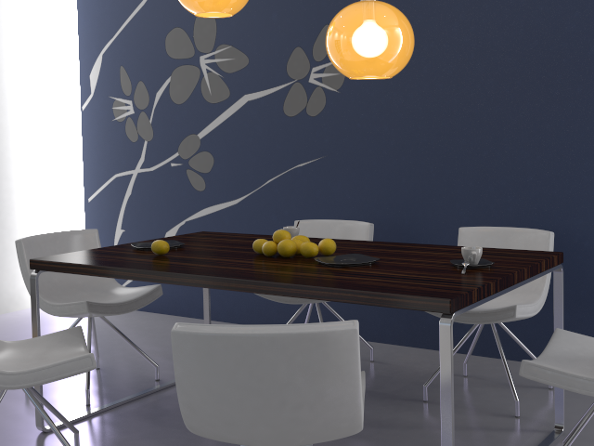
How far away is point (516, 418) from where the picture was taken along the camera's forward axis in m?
3.73

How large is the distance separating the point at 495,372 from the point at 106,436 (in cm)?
204

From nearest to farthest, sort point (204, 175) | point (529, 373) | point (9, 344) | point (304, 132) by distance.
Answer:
point (529, 373)
point (9, 344)
point (304, 132)
point (204, 175)

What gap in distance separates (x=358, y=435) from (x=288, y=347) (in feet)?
5.30

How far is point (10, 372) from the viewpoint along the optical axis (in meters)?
3.02

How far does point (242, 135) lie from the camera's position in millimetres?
5655

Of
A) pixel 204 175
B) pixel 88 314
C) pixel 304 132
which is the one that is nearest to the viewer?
pixel 88 314

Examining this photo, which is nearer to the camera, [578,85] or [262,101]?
[578,85]

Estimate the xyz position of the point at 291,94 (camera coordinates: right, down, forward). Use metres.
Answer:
(-0.03, -0.84, 5.38)

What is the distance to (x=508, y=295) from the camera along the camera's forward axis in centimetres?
407

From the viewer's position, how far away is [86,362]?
3097 millimetres

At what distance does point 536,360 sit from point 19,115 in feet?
15.9

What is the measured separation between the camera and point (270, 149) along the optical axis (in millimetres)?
5526

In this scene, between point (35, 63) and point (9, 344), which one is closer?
point (9, 344)

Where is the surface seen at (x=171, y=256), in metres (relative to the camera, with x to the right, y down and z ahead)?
(-0.55, 0.15, 3.68)

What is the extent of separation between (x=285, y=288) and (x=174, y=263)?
0.73 metres

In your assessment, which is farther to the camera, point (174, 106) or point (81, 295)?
point (174, 106)

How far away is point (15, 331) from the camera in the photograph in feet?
19.3

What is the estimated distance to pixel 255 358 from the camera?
85.0 inches

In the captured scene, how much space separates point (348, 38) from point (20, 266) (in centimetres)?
225

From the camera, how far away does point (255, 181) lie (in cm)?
563

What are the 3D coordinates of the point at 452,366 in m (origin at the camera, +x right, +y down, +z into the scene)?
(0.49, 0.45, 2.58)

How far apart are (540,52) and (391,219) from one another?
4.43 ft
